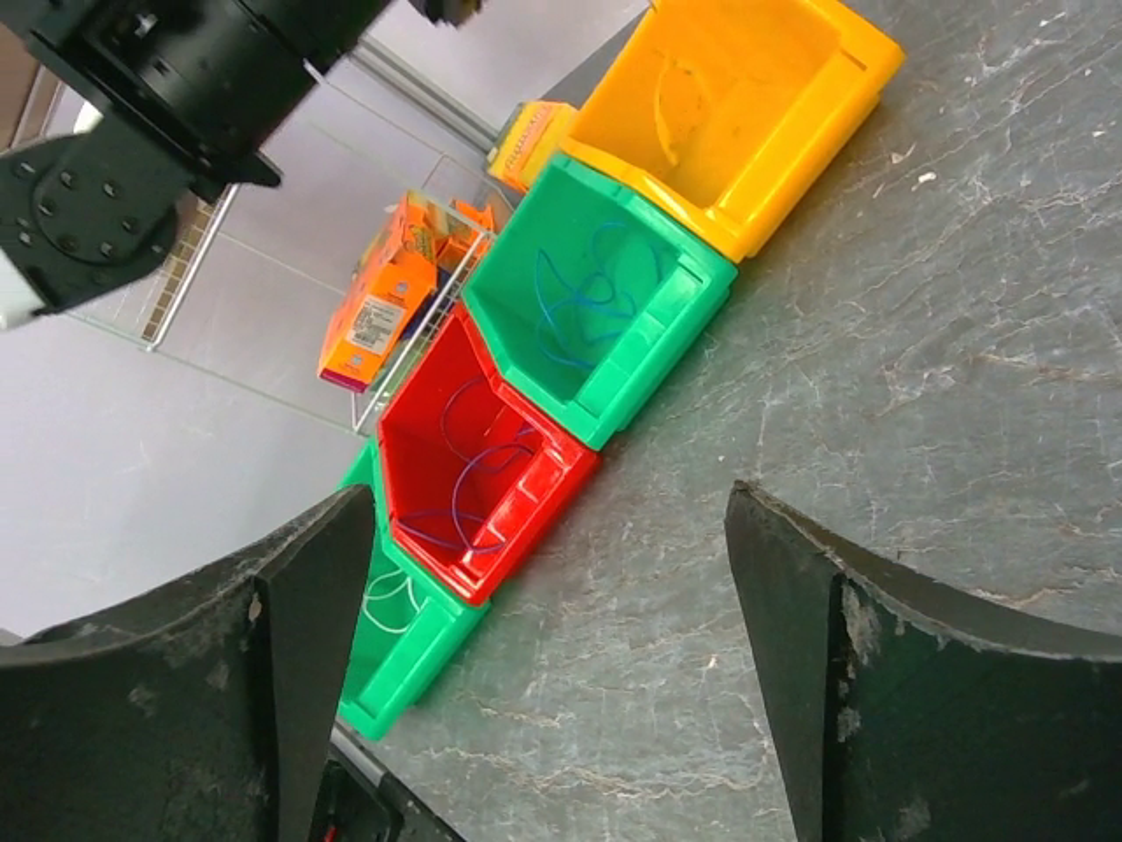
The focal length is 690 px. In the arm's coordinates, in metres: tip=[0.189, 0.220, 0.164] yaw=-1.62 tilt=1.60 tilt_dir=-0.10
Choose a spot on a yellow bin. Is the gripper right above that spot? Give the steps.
Yellow bin: at (730, 100)
Spot straight below the gripper: (916, 674)
Error right in the image: about 0.027 m (as if seen from straight overhead; perspective puts the point's pixel left of the landing spot)
Error up in the image: about 0.375 m
Image right, in the arm's axes = (cos(yaw), sin(yaw)) = (cos(-1.62), sin(-1.62)) = (-0.049, -0.999)
Image up, in the arm's axes = (-sin(yaw), cos(yaw)) = (0.999, -0.049)
Move = error right * image right + error up * image up = 0.027 * (-0.049, -0.999) + 0.375 * (0.999, -0.049) = (0.373, -0.045) m
Goal = tip + move = (0.189, 0.220) + (0.373, -0.045) = (0.562, 0.175) m
Distance to move = sqrt(0.373^2 + (-0.045)^2) = 0.376 m
Lined up (within 0.02 m)? 0.376 >= 0.02, so no
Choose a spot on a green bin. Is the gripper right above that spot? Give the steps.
Green bin: at (593, 290)
Spot straight below the gripper: (916, 674)
Error right in the image: about -0.117 m
Error up in the image: about 0.318 m
Image right, in the arm's axes = (cos(yaw), sin(yaw)) = (cos(-1.62), sin(-1.62)) = (-0.049, -0.999)
Image up, in the arm's axes = (-sin(yaw), cos(yaw)) = (0.999, -0.049)
Move = error right * image right + error up * image up = -0.117 * (-0.049, -0.999) + 0.318 * (0.999, -0.049) = (0.323, 0.101) m
Goal = tip + move = (0.189, 0.220) + (0.323, 0.101) = (0.512, 0.321) m
Distance to move = sqrt(0.323^2 + 0.101^2) = 0.338 m
Lined up (within 0.02 m)? 0.338 >= 0.02, so no
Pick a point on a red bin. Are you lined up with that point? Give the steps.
Red bin: at (446, 425)
Spot straight below the gripper: (916, 674)
Error right in the image: about -0.256 m
Error up in the image: about 0.268 m
Image right, in the arm's axes = (cos(yaw), sin(yaw)) = (cos(-1.62), sin(-1.62)) = (-0.049, -0.999)
Image up, in the arm's axes = (-sin(yaw), cos(yaw)) = (0.999, -0.049)
Move = error right * image right + error up * image up = -0.256 * (-0.049, -0.999) + 0.268 * (0.999, -0.049) = (0.280, 0.243) m
Goal = tip + move = (0.189, 0.220) + (0.280, 0.243) = (0.469, 0.463) m
Distance to move = sqrt(0.280^2 + 0.243^2) = 0.371 m
Lined up (within 0.02 m)? 0.371 >= 0.02, so no
